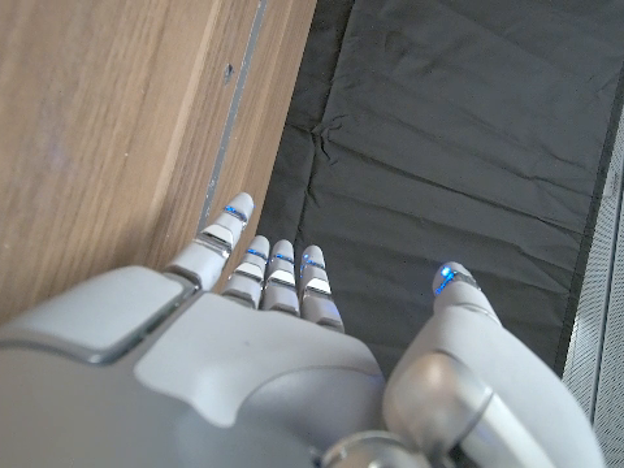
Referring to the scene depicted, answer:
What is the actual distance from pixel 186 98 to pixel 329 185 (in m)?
0.466

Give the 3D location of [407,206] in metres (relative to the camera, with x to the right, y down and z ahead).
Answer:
(0.230, -0.061, 0.668)

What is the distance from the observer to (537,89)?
714 mm

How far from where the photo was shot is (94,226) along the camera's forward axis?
0.142m

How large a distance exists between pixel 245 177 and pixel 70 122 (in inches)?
10.00

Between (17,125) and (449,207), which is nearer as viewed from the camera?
(17,125)

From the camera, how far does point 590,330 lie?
128.2cm

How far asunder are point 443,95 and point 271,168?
0.484 metres

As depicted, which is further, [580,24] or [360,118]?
[580,24]

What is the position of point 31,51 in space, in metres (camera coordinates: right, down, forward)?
(-0.085, -0.051, 0.098)

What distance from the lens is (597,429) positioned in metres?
1.163

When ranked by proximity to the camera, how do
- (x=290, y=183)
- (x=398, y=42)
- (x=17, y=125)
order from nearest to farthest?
(x=17, y=125) < (x=290, y=183) < (x=398, y=42)

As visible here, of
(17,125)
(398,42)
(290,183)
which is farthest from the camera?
(398,42)

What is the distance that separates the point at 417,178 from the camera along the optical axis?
0.674 meters

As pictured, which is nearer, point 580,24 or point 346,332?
point 346,332

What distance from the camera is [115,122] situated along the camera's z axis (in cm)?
13.8

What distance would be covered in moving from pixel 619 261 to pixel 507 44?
1217 mm

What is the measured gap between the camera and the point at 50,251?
122 millimetres

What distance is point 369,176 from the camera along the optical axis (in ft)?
2.155

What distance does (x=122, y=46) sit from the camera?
0.132 metres

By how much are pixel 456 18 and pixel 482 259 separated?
0.555 meters

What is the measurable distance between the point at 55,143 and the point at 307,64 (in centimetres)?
61.9

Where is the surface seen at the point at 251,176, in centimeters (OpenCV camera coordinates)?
(-7.9, -7.1, 39.7)
